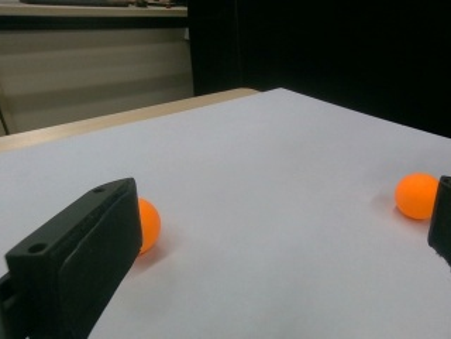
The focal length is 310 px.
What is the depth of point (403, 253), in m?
0.24
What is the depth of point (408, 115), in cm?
82.4
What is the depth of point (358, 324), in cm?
18.3
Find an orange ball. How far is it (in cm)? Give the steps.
Location: (416, 188)
Edges: (410, 216), (419, 172)
Span in pixels = √((419 − 410)² + (216 − 172)²) = 45 px
Actual span ≈ 3.9 cm
Distance = focal length × actual span / span in pixels = 310 × 3.9 / 45 = 26.9 cm
